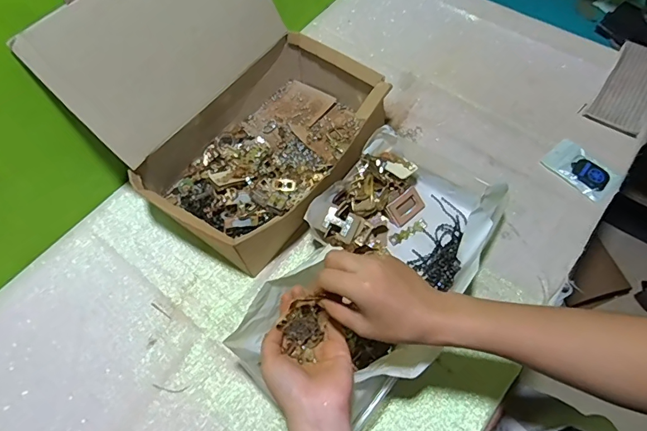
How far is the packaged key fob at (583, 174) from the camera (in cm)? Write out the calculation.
Endpoints: (551, 149), (614, 193)
Real size ~ 11.5 cm
Size in pixels = sqrt((614 - 551)**2 + (193 - 149)**2) = 77 px
Focal length ~ 440 px
Depth = focal length * real size / size in pixels = 440 * 11.5 / 77 = 65.7 cm
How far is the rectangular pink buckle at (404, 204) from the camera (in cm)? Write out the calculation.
Endpoints: (389, 220), (420, 196)
Real size ~ 5.5 cm
Size in pixels = sqrt((420 - 389)**2 + (220 - 196)**2) = 39 px
Depth = focal length * real size / size in pixels = 440 * 5.5 / 39 = 62.1 cm
